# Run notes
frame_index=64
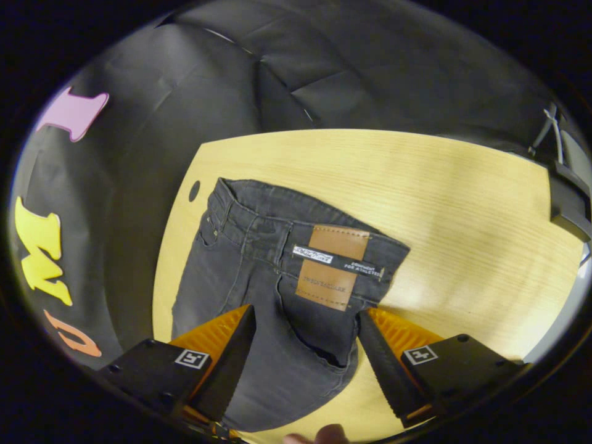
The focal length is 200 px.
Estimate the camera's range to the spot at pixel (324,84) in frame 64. 58.0 centimetres.
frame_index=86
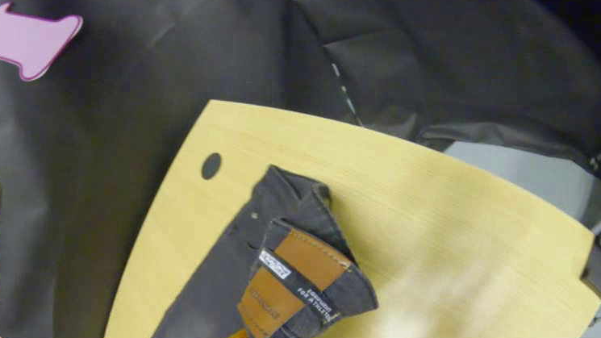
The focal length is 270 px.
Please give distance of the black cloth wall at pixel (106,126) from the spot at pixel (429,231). 54.9 centimetres.
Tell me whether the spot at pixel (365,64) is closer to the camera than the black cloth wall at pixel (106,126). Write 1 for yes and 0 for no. 0
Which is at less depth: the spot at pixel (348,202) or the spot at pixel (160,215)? The spot at pixel (348,202).
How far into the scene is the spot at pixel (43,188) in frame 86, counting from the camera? 29.1 centimetres.
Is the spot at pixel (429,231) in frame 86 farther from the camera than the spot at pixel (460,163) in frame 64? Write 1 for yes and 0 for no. 1
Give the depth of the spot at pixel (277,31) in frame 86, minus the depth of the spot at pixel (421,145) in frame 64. 45.8 centimetres.
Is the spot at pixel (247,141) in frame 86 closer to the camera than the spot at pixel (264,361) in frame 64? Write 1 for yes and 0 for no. 0
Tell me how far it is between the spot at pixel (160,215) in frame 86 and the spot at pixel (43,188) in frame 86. 26.4 centimetres.
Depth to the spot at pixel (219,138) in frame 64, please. 54.8 centimetres.
